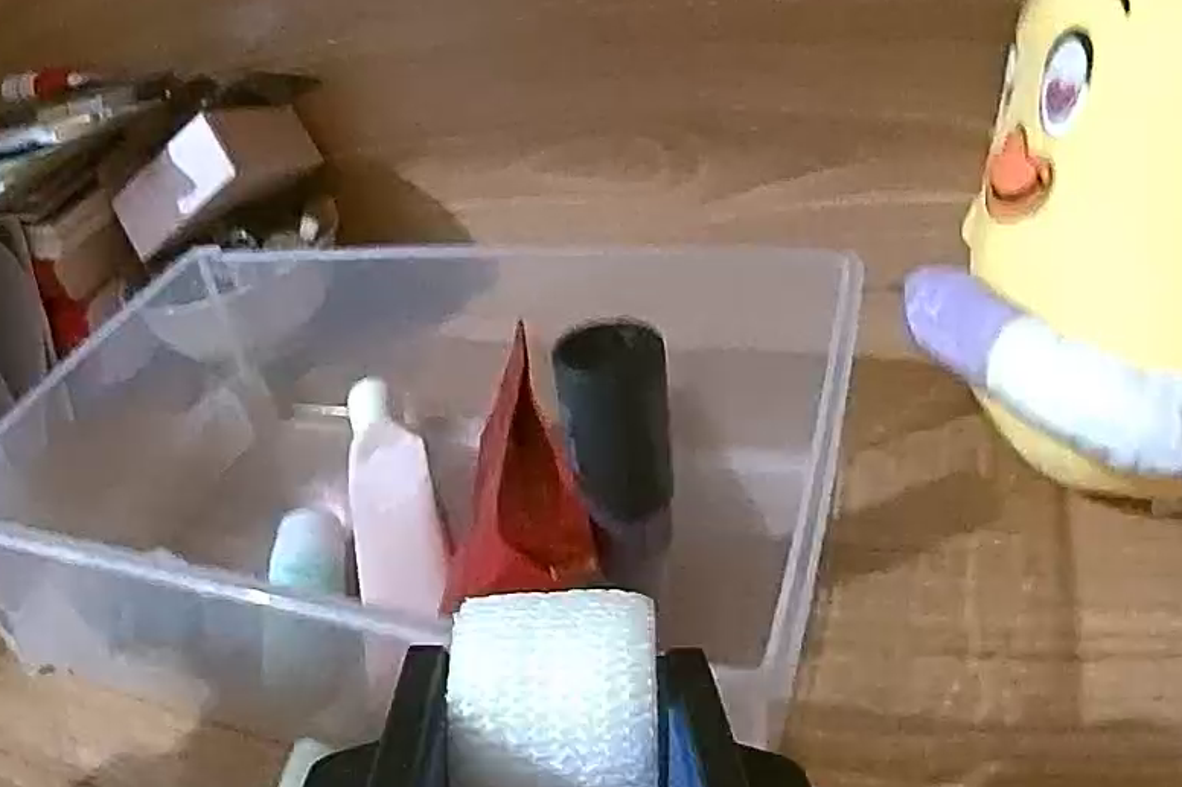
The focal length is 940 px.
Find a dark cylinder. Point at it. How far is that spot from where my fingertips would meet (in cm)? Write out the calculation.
Where the fingertips would meet: pixel (554, 706), depth: about 12.9 cm
Dark cylinder: pixel (616, 411), depth: about 21.1 cm
Ahead = object depth - fingertip depth = 21.1 - 12.9 = 8.2 cm
Right of the fingertips: about 1.4 cm
Down from the fingertips: about -4.4 cm
Total distance = sqrt(ahead^2 + right^2 + down^2) = sqrt(8.2^2 + 1.4^2 + (-4.4)^2) = 9.4 cm
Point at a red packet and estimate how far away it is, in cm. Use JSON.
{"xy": [524, 474], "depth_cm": 24.3}
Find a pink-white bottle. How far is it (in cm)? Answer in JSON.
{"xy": [393, 503], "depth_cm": 30.7}
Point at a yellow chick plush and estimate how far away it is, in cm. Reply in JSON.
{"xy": [1172, 230], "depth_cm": 18.9}
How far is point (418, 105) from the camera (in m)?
0.41
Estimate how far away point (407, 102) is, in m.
0.41
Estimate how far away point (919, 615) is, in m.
0.25
